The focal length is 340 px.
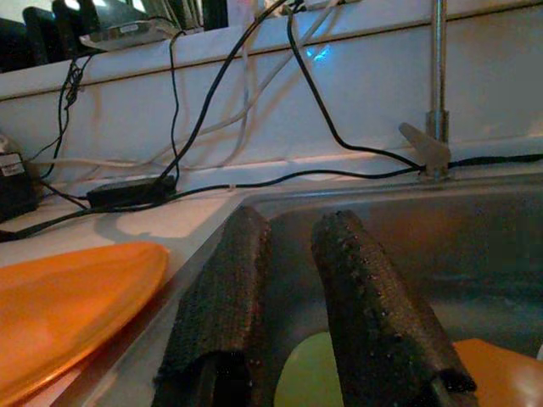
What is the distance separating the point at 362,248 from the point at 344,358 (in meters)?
0.02

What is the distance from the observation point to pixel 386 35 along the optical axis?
44.3 centimetres

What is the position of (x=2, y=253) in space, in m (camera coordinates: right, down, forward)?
(-0.331, 0.068, 0.418)

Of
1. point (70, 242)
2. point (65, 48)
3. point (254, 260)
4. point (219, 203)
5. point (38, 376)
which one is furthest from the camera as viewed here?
point (65, 48)

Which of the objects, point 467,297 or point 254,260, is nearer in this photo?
point 254,260

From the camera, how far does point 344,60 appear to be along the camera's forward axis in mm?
462

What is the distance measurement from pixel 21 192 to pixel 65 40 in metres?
0.28

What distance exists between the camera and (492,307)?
0.42 metres

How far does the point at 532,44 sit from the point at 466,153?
0.490ft

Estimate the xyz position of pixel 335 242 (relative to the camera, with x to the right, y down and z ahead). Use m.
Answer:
(0.016, 0.011, 0.084)

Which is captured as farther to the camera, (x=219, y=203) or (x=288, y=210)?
(x=219, y=203)

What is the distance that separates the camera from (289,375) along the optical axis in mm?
370

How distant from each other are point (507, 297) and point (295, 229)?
0.28 meters

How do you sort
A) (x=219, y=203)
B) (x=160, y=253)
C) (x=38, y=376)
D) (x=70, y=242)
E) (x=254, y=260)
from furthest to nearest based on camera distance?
(x=219, y=203)
(x=70, y=242)
(x=160, y=253)
(x=38, y=376)
(x=254, y=260)

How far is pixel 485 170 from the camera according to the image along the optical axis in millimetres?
455

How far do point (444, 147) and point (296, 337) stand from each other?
293mm

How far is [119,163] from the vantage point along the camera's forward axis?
58.4cm

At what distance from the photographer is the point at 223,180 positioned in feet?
1.83

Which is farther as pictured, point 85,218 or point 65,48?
point 65,48

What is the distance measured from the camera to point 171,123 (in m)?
0.54

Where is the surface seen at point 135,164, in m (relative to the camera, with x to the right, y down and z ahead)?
(-0.229, -0.057, 0.576)

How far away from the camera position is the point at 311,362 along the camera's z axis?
38.2 centimetres

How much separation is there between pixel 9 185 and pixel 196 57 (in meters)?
0.39
